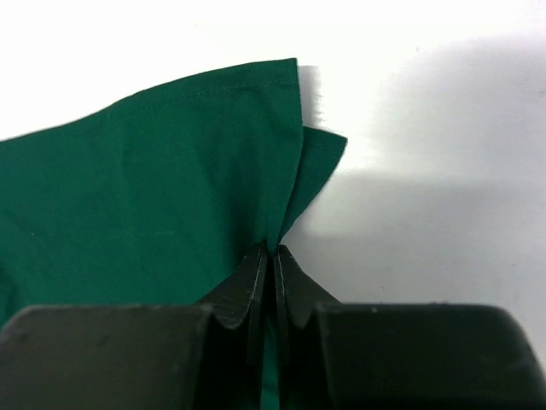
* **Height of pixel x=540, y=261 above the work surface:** 0.0 in
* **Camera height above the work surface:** 5.6 in
